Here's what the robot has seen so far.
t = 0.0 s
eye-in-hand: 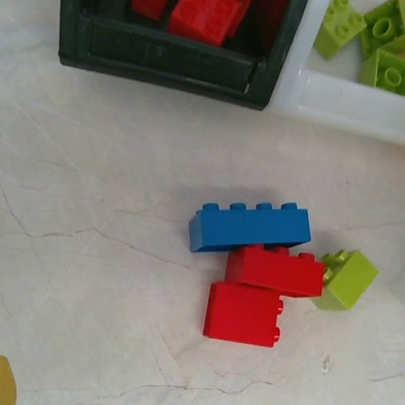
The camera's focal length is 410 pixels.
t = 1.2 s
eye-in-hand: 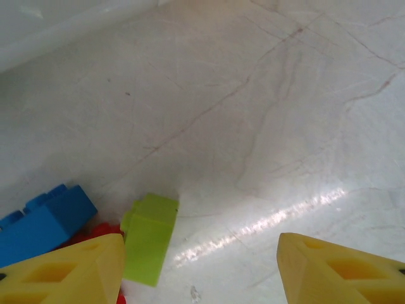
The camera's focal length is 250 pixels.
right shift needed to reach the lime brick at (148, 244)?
no
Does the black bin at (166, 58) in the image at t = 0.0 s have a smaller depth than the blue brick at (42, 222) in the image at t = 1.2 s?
no
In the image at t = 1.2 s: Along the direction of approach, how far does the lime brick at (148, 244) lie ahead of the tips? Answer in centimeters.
1.3
